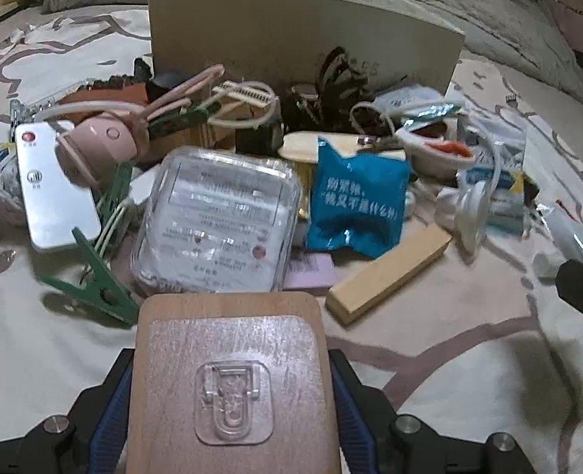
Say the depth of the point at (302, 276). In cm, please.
18.2 centimetres
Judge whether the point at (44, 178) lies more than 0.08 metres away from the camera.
yes
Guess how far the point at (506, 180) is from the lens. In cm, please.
24.1 centimetres
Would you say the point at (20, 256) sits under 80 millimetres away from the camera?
no
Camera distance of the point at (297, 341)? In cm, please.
10.7 centimetres
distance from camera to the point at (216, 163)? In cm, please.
17.1 centimetres
